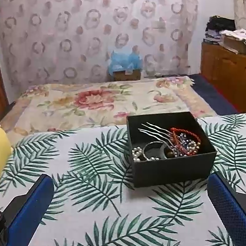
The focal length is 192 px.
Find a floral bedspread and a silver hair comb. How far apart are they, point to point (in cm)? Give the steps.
Floral bedspread: pixel (106, 98), depth ≈ 124.1 cm
Silver hair comb: pixel (153, 131), depth ≈ 36.2 cm
Offset across the image ≈ 25.8 cm
Depth offset = 124.1 − 36.2 = 87.9 cm
Distance = √(offset across the image² + depth offset²) = √(25.8² + 87.9²) = 91.6 cm
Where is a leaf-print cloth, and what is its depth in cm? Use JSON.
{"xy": [99, 235], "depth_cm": 21.4}
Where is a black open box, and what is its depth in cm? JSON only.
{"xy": [171, 170], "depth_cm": 27.1}
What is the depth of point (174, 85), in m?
1.42
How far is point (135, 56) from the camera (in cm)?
208.3
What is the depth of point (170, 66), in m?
2.20
